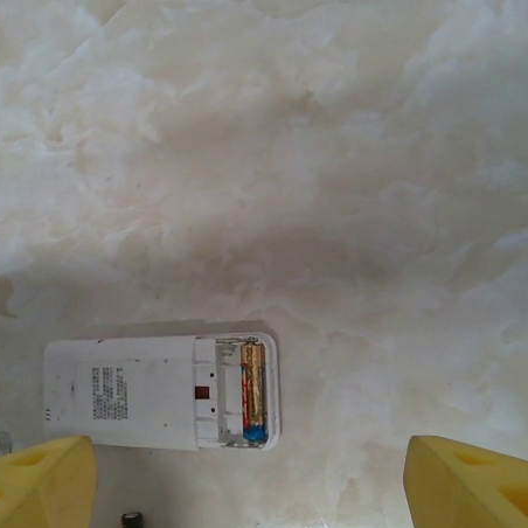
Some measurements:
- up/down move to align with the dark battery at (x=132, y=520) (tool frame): 13.1 cm down
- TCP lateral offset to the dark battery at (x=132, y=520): 5.7 cm to the left
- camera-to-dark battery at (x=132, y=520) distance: 22.6 cm
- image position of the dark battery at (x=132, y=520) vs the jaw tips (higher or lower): lower
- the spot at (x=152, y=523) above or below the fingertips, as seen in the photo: below
